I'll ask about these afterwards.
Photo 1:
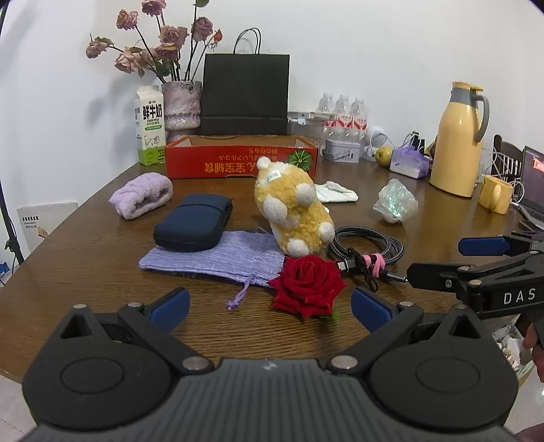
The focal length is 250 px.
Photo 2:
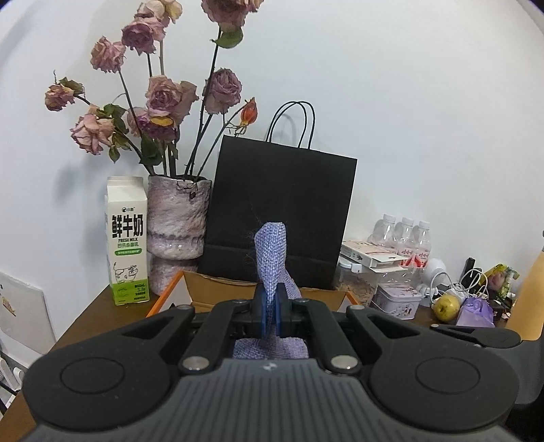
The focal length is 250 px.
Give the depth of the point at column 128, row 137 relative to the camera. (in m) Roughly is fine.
about 0.39 meters
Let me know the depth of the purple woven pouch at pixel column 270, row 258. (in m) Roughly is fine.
about 0.15 meters
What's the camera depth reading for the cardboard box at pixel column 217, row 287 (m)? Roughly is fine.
about 0.46 meters
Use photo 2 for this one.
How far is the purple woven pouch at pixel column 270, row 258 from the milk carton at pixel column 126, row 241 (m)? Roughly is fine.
about 0.34 meters
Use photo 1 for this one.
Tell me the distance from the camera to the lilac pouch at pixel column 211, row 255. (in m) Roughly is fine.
about 0.23 meters
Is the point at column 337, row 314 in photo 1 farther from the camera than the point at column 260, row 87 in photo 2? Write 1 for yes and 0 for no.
0
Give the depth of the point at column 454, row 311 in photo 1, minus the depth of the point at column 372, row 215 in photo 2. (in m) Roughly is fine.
-0.52 meters
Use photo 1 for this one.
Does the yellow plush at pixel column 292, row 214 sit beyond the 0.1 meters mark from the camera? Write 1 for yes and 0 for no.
1
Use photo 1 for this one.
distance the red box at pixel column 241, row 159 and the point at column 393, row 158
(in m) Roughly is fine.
about 0.47 meters
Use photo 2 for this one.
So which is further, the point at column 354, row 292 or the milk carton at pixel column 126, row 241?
the point at column 354, row 292
